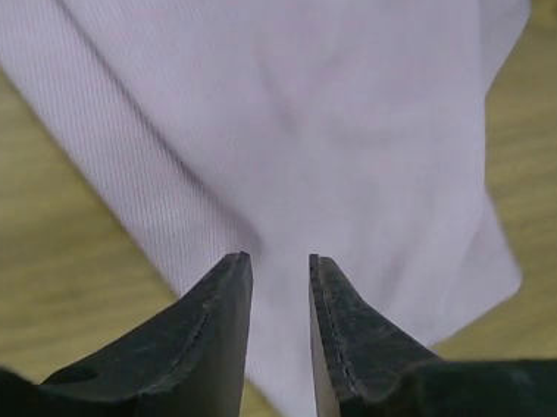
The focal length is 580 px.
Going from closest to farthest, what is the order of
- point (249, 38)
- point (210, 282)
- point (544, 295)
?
point (210, 282)
point (249, 38)
point (544, 295)

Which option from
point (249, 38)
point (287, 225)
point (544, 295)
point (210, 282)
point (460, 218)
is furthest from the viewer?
point (544, 295)

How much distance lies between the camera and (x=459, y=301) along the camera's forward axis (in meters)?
0.26

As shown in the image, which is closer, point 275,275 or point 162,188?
point 162,188

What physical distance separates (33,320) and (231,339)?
0.10 meters

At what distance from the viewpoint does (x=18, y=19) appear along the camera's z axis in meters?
0.17

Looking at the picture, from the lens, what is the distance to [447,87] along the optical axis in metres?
0.22

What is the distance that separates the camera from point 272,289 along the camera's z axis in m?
0.23

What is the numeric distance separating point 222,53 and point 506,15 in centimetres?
11.4

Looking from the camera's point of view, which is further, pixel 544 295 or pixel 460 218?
pixel 544 295

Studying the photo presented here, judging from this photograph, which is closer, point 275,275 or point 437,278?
point 275,275

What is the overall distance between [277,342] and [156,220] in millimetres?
73

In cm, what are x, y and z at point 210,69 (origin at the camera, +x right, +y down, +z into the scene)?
(-2.2, -4.6, 19.1)

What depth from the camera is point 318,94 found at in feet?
0.68

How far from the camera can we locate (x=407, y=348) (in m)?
0.08

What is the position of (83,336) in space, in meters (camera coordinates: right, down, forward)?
(-0.069, 0.046, 0.206)

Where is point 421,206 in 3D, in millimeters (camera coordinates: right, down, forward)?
(59, -1, 236)

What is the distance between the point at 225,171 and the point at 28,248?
70mm

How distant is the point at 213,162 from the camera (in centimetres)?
20.1

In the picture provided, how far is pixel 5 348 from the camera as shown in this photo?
7.80 inches

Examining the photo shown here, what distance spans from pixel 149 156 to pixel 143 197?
14mm

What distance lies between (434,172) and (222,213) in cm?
8.9

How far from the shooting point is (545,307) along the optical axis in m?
0.28
